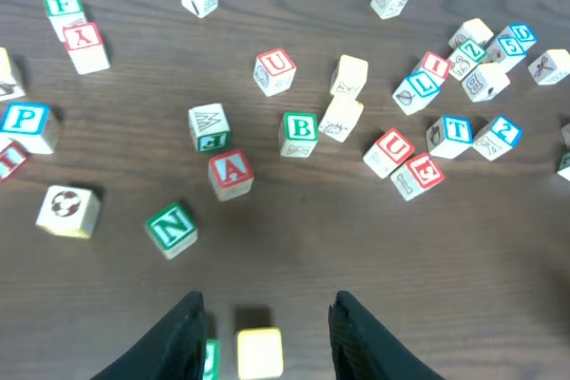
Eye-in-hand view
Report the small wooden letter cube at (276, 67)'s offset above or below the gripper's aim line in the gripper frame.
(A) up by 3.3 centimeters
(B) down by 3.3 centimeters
A

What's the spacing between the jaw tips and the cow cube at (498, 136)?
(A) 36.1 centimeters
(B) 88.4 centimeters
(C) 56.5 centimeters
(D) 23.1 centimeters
A

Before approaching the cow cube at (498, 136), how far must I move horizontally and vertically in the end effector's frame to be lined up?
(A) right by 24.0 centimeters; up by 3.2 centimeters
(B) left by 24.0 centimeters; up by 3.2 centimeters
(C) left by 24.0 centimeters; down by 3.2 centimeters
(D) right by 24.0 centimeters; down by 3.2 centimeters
D

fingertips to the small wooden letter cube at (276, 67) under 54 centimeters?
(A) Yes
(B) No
A

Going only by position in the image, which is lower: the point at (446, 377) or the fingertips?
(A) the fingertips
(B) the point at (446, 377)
B

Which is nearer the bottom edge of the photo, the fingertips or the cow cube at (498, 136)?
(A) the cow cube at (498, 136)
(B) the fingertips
B

